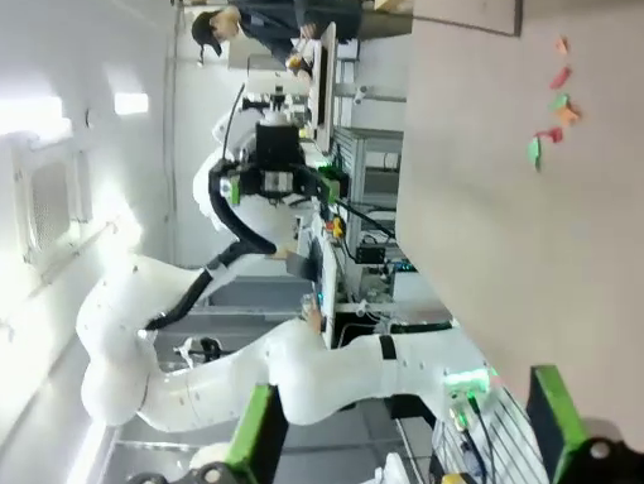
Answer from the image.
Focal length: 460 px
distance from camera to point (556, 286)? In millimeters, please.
I'd estimate 369 millimeters.
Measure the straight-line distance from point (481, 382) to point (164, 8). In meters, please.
Around 5.072 meters.
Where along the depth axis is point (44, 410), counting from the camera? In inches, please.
About 97.5 inches.
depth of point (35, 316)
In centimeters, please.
Its depth is about 245.9 centimeters.
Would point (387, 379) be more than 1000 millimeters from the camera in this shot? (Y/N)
N
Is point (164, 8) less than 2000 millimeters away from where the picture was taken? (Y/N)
N
